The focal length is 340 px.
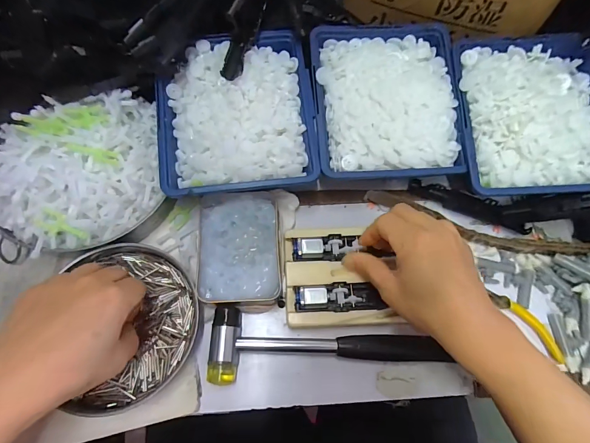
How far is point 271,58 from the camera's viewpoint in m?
0.350

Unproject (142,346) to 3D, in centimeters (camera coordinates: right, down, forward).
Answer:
(-12.9, 10.6, 29.2)

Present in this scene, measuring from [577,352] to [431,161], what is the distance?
214 mm

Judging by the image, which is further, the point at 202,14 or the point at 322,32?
the point at 322,32

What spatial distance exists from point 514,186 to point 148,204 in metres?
0.331

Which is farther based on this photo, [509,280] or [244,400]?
[509,280]

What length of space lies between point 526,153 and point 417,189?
0.099m

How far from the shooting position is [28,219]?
292 millimetres

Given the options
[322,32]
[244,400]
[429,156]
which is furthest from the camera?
[322,32]

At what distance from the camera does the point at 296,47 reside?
34.6cm

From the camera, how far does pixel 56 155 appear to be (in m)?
0.287

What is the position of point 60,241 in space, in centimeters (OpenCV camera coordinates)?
(-21.2, 1.8, 31.2)

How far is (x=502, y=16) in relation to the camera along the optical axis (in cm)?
35.2

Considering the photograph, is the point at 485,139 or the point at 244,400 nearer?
the point at 244,400

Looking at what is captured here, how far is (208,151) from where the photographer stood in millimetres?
319

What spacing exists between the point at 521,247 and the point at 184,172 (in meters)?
0.331

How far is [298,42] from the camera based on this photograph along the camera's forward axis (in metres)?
0.344

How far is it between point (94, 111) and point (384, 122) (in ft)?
0.887

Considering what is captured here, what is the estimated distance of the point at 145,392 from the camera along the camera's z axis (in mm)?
279

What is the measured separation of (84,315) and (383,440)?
1.114 ft

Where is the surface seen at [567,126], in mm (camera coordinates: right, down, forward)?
(249, -87, 316)

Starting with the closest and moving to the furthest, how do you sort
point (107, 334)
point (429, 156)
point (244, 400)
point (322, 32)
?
point (107, 334), point (244, 400), point (429, 156), point (322, 32)

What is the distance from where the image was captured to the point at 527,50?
344 millimetres
